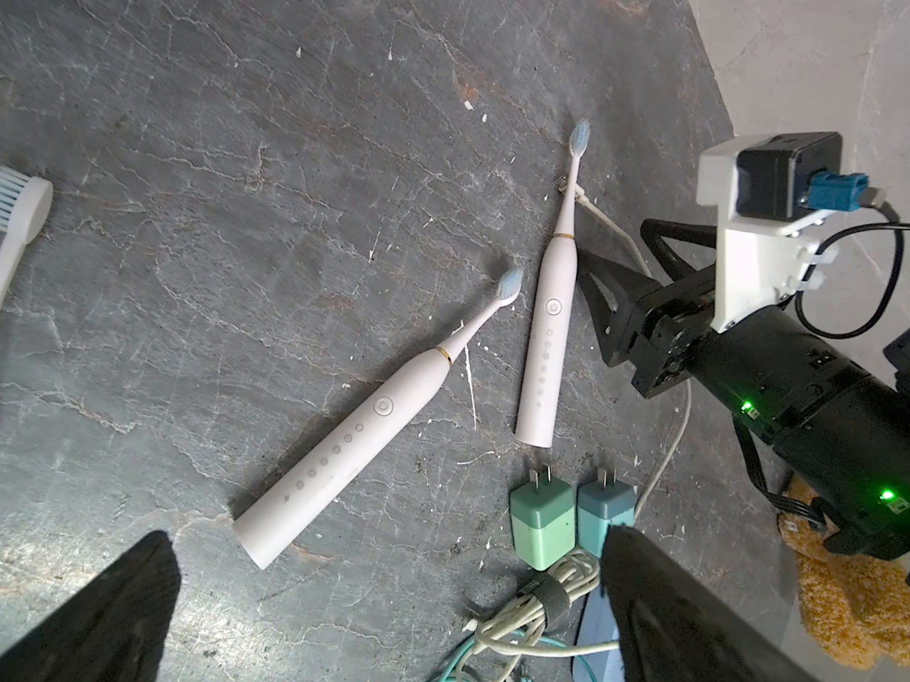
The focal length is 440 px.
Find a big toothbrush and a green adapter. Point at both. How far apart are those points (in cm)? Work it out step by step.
Big toothbrush: at (278, 516), depth ≈ 20.1 cm
Green adapter: at (544, 503), depth ≈ 29.4 cm
Difference in the image plane ≈ 15.8 cm
Depth difference = 29.4 - 20.1 = 9.3 cm
Straight-line distance = √(difference in the image plane² + depth difference²) = √(15.8² + 9.3²) = 18.3 cm
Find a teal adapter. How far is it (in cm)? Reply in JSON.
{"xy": [605, 497], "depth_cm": 33.7}
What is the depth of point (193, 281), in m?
0.198
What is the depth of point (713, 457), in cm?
47.4
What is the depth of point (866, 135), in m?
0.420
